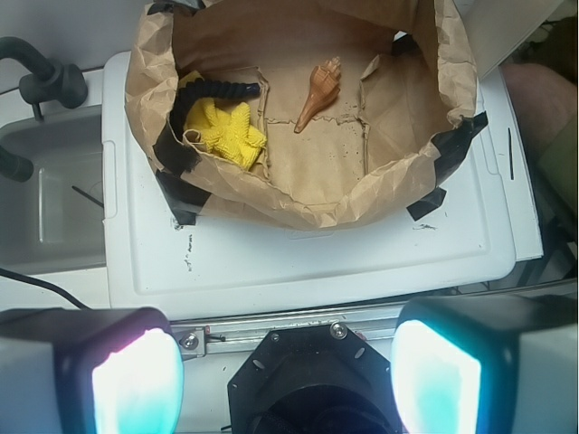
**Is the surface at <318, 136> more distant from the camera than 7 inches?
(a) Yes
(b) No**
a

**how far apart the surface at <239, 131> and the surface at <318, 136>
(a) 12.8 inches
(b) 3.1 inches
(c) 6.3 inches
(d) 1.5 inches**
b

**I'd like the distance from the camera to the surface at <239, 131>.
(a) 11.2 inches
(b) 7.9 inches**
a

**depth of the surface at <257, 100>
(a) 11.9 inches
(b) 5.7 inches
(c) 25.0 inches**
a

